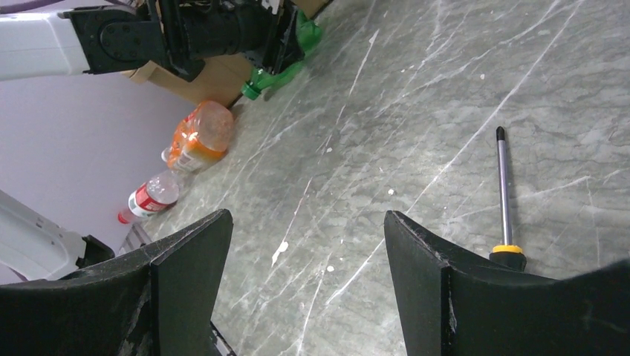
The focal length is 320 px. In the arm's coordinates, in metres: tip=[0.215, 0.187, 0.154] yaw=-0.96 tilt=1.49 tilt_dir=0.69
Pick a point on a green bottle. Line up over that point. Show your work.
Green bottle: pixel (307, 30)
Spot straight below the gripper: (443, 282)
Gap right in the image ≈ -0.116 m
Gap up in the image ≈ 0.397 m
Image right, in the arm's axes = (cos(yaw), sin(yaw)) = (cos(-0.96), sin(-0.96)) = (0.574, -0.819)
Image up, in the arm's axes = (-sin(yaw), cos(yaw)) = (0.819, 0.574)
Move = gap right · image right + gap up · image up = -0.116 · (0.574, -0.819) + 0.397 · (0.819, 0.574) = (0.259, 0.323) m
Goal = tip + move = (0.215, 0.187) + (0.259, 0.323) = (0.474, 0.510) m
Distance to move = √(0.259² + 0.323²) = 0.414 m
Lined up before moving (within 0.02 m)? 0.414 ≥ 0.02, so no
